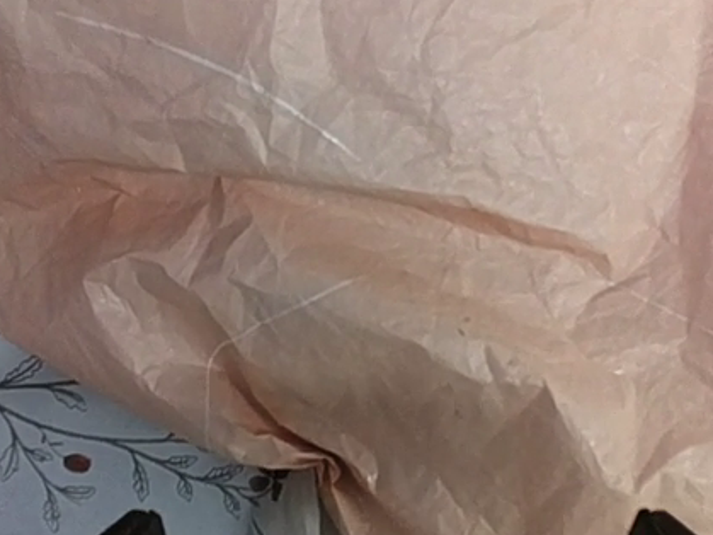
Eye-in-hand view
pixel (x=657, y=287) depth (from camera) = 146 mm
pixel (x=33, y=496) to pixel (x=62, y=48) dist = 121 mm
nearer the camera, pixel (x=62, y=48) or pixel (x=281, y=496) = pixel (x=62, y=48)
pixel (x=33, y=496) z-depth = 141 mm
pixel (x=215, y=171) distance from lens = 130 mm
